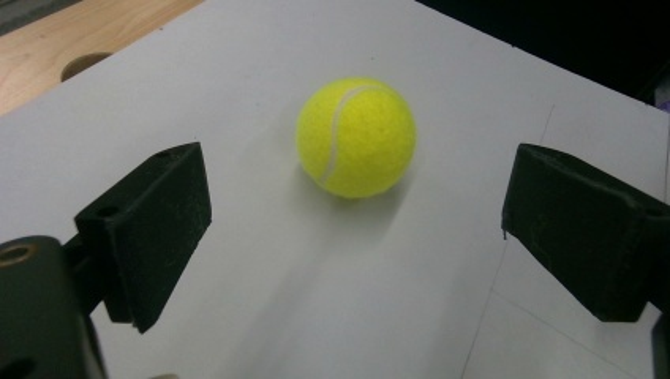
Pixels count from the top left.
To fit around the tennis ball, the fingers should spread 0.062 meters.
